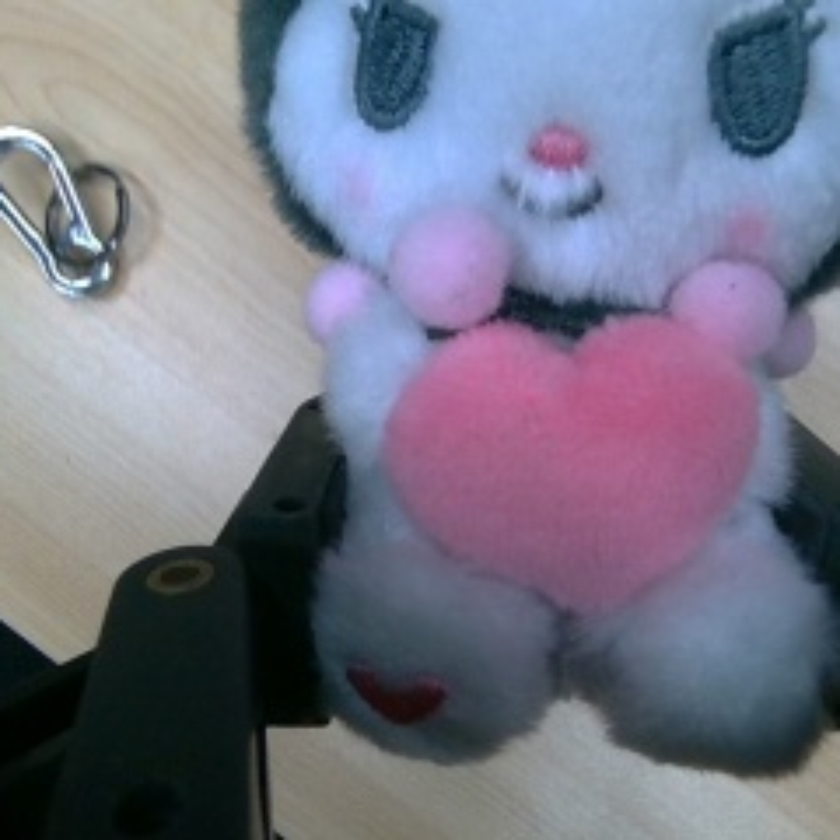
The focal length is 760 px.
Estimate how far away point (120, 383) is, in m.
0.217
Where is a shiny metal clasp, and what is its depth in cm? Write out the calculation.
Location: (71, 253)
Opposite edges: (8, 127), (113, 271)
Size in the image = √((113 − 8)² + (271 − 127)²) = 178 px
Real size ≈ 4.7 cm
Distance = focal length × real size ÷ size in the image = 760 × 4.7 ÷ 178 = 20.1 cm
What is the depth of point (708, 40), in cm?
6.4
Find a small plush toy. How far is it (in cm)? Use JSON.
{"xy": [589, 180], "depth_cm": 6.8}
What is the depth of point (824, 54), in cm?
6.5
